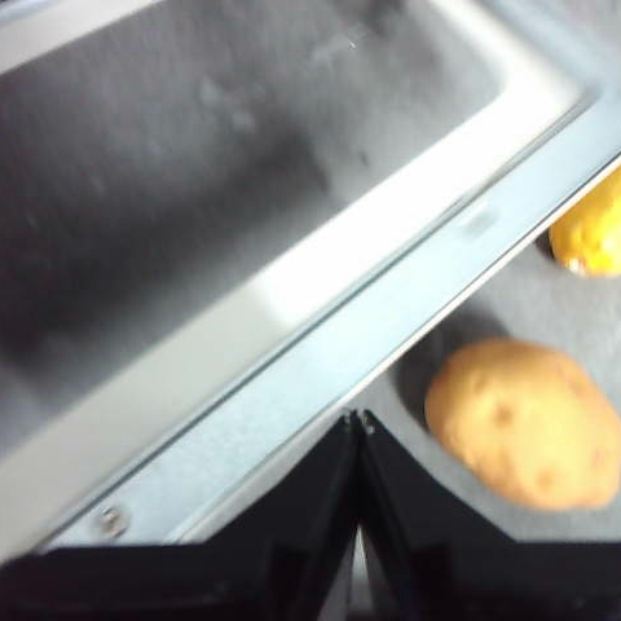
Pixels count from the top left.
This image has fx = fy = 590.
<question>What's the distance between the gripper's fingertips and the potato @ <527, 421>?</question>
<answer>The distance from the fingertips to the potato @ <527, 421> is 0.125 m.</answer>
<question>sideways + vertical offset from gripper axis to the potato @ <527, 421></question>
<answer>The sideways and vertical offset from the gripper's axis to the potato @ <527, 421> is 0.065 m right and 0.049 m down.</answer>
